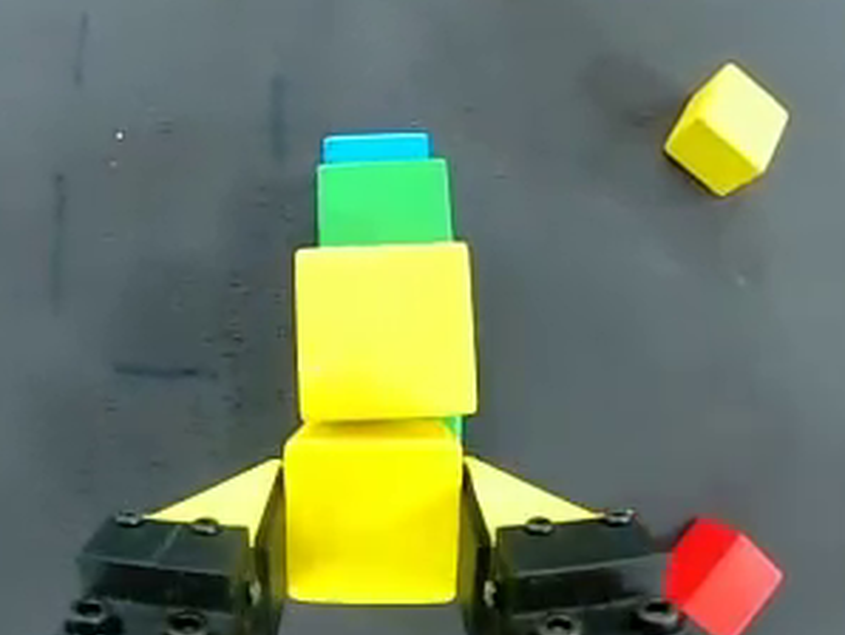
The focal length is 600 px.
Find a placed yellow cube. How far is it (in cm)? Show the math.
Position in the image: (384, 316)
Endpoints: (296, 335), (471, 329)
Size in the image = sqrt((471 - 296)^2 + (335 - 329)^2) = 175 px
Real size: about 3.1 cm
Distance = focal length * real size / size in the image = 600 * 3.1 / 175 = 10.6 cm
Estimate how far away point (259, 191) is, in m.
0.20
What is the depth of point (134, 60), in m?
0.21
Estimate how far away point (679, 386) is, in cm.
18.3
